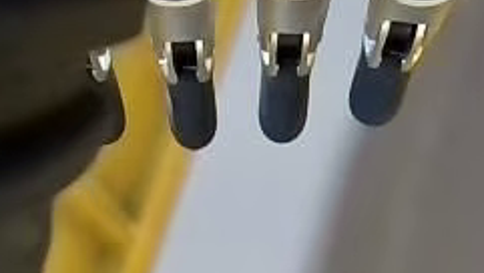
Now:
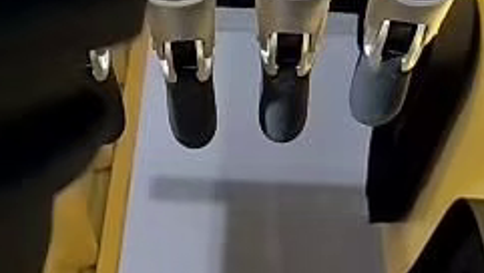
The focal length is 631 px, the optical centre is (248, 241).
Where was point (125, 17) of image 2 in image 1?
on the gripper
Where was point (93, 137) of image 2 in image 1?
on the gripper
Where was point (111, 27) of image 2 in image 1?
on the gripper
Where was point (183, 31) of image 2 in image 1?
on the gripper
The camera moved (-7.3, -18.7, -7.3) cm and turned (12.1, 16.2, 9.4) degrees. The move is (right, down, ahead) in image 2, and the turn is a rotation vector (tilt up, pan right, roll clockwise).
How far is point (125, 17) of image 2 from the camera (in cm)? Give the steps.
Same point in image 1: it moves with the camera, so can't triangulate
Estimated depth ≈ 6.3 cm
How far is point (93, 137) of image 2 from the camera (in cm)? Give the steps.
Same point in image 1: it moves with the camera, so can't triangulate
Estimated depth ≈ 6.5 cm
